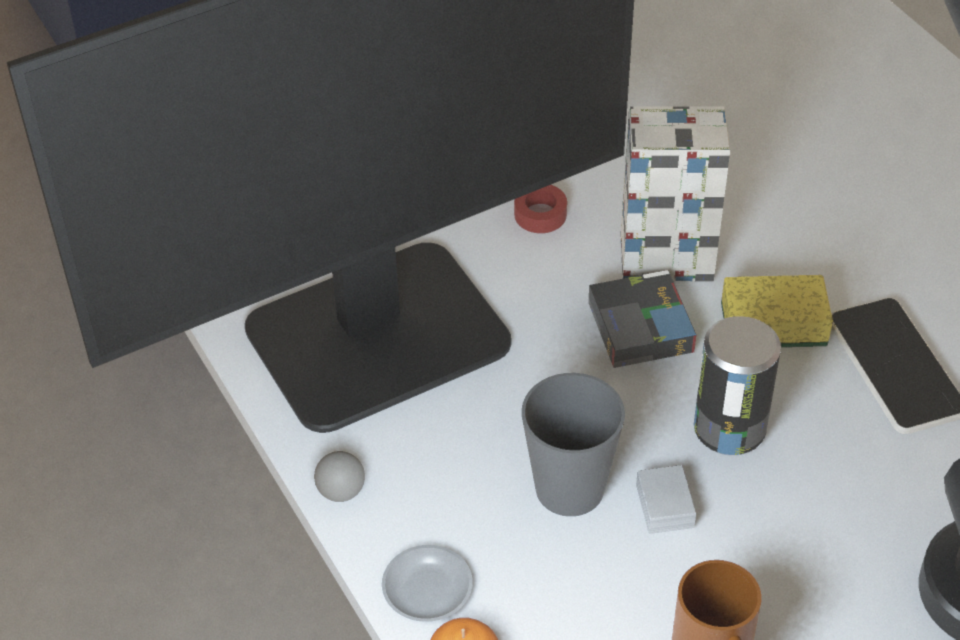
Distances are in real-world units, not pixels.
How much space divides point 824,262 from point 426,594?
0.55m

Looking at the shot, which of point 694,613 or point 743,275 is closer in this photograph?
point 694,613

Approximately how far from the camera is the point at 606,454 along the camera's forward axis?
146.3 centimetres

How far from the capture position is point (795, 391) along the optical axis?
1.62m

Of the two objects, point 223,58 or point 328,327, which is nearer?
point 223,58

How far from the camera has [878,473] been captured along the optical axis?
1557 mm

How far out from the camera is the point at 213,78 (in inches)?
53.27

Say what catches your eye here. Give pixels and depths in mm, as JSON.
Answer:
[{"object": "sponge", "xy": [782, 306], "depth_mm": 1644}, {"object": "phone", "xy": [897, 365], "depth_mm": 1630}]

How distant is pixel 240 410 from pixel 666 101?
0.60 metres

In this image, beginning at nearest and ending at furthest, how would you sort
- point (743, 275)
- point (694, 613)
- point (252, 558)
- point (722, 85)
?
point (694, 613) < point (743, 275) < point (722, 85) < point (252, 558)

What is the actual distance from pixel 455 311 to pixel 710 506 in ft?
1.05

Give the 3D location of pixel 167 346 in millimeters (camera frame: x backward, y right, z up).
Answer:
(-2482, -445, -38)

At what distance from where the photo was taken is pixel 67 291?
255.6cm

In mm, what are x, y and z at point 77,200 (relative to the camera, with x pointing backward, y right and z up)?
(-1366, -315, 94)

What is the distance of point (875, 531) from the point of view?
4.972 ft

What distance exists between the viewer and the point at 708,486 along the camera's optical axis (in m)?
1.55

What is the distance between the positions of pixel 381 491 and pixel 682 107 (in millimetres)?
453

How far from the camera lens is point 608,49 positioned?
1559 millimetres
